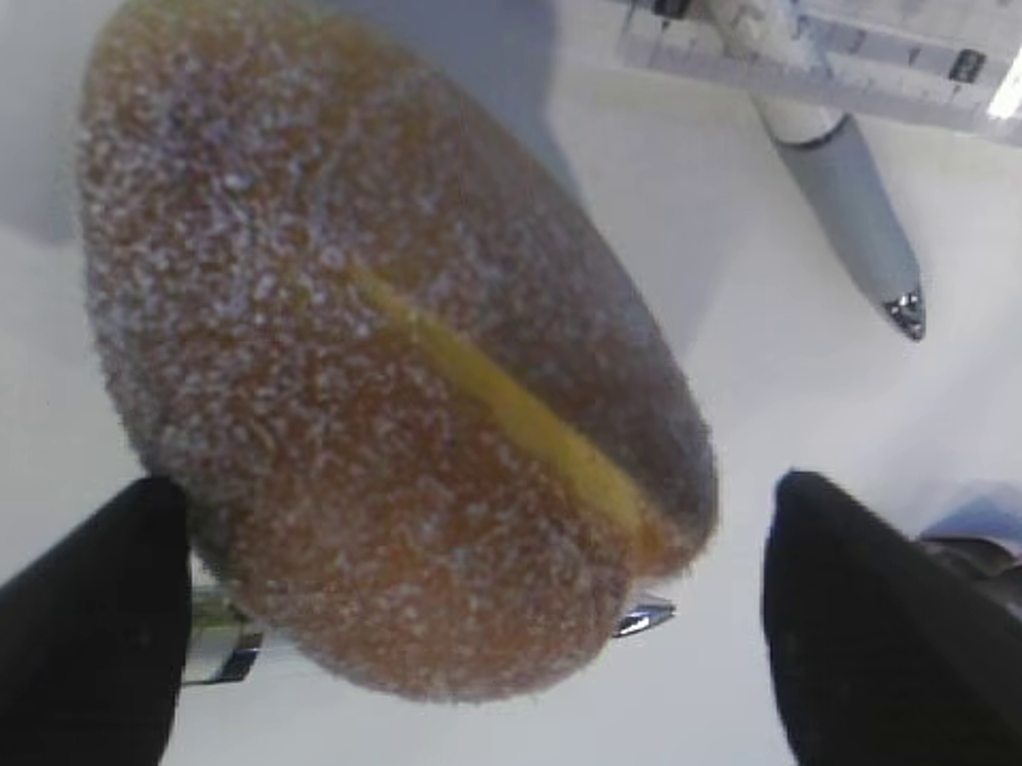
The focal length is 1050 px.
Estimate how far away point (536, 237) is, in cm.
10.8
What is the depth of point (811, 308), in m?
0.19
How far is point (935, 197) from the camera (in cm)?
18.1
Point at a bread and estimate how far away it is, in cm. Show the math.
Location: (385, 417)
Edge pixels: (153, 470), (565, 192)
Size in the image = sqrt((565 - 153)**2 + (470 - 192)**2) = 497 px
Real size ~ 5.3 cm
Depth = focal length * real size / size in the image = 1050 * 5.3 / 497 = 11.2 cm
